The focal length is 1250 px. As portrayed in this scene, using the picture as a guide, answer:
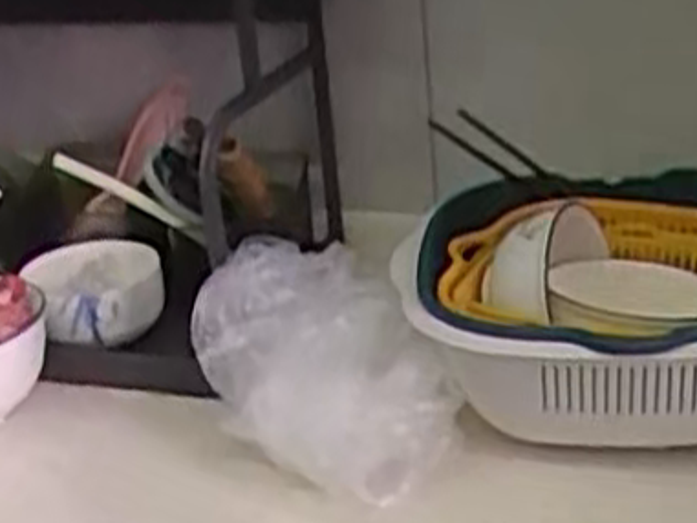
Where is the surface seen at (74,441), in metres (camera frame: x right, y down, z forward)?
(-0.185, 0.122, 0.850)

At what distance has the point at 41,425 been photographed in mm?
868

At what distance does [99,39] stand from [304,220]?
0.25m

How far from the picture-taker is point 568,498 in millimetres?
733

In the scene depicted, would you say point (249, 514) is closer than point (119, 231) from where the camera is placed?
Yes

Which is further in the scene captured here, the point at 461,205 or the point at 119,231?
the point at 119,231

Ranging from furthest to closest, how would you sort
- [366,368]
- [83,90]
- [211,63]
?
[83,90]
[211,63]
[366,368]

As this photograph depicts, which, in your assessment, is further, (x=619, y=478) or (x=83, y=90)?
(x=83, y=90)

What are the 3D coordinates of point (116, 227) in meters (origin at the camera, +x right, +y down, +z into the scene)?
(-0.186, -0.027, 1.007)

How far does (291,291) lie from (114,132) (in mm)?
355

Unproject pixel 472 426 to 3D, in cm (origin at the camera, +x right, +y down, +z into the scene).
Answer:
(7.8, 10.3, 77.9)

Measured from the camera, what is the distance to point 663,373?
2.259 ft

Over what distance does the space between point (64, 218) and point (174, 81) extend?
168 mm

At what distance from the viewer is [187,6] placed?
2.956ft

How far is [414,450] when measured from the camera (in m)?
0.74

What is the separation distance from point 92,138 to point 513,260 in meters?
0.46

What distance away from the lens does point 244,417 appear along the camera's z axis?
779mm

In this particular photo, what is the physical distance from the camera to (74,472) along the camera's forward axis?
0.82 meters

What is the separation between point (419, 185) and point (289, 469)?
303 millimetres

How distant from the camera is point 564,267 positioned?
32.21 inches

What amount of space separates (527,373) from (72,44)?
0.60 m

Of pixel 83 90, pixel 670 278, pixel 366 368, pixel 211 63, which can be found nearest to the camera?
pixel 366 368

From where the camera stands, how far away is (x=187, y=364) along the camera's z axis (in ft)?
2.88
